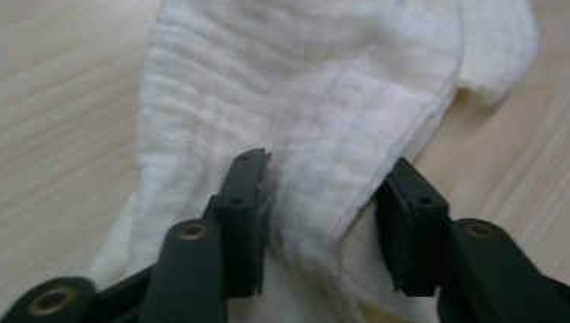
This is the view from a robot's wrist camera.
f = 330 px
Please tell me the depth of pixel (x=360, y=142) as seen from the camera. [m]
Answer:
0.10
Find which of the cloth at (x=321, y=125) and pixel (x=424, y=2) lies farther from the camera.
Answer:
pixel (x=424, y=2)
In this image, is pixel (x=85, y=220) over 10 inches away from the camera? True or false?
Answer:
False
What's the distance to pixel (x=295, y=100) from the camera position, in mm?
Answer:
117
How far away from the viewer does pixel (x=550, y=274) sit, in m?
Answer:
0.12
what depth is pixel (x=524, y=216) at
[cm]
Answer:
13
